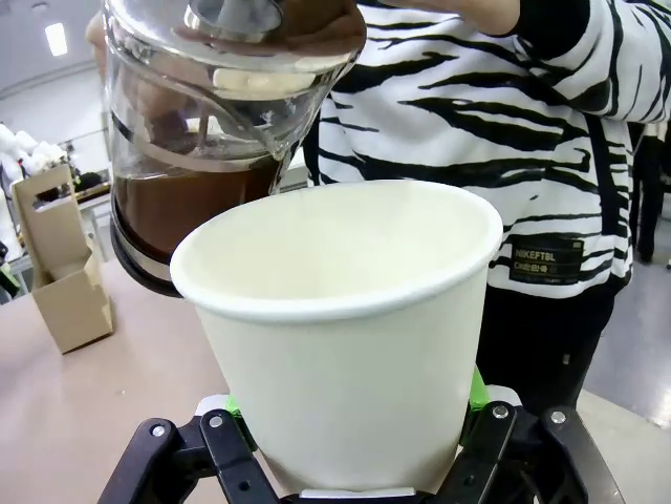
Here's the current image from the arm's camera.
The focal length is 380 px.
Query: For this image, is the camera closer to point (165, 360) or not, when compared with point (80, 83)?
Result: Yes.
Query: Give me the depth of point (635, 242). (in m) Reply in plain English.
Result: Estimated at 2.12 m.
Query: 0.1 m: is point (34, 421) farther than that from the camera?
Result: Yes.
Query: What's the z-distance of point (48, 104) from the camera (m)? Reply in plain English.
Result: Estimated at 4.35 m.
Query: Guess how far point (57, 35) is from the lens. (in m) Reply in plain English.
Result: I'd say 2.74 m.
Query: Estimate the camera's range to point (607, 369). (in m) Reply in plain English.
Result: Somewhere near 1.31 m.
